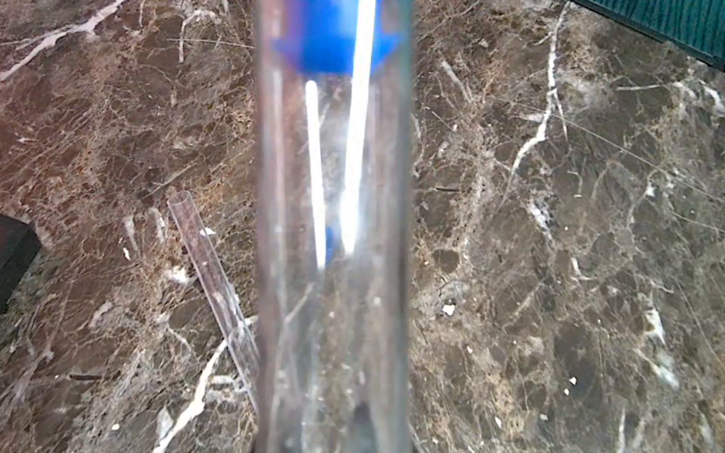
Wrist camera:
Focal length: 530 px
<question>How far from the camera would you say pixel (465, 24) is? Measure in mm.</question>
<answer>458 millimeters</answer>
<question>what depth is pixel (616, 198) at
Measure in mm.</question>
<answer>407 millimeters</answer>
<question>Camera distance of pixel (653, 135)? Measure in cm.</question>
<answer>43.9 centimeters</answer>
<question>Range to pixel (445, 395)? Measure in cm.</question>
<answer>32.6 centimeters</answer>
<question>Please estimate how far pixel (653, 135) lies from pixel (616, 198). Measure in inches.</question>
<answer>3.0 inches</answer>
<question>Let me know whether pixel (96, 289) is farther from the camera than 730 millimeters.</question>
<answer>no</answer>
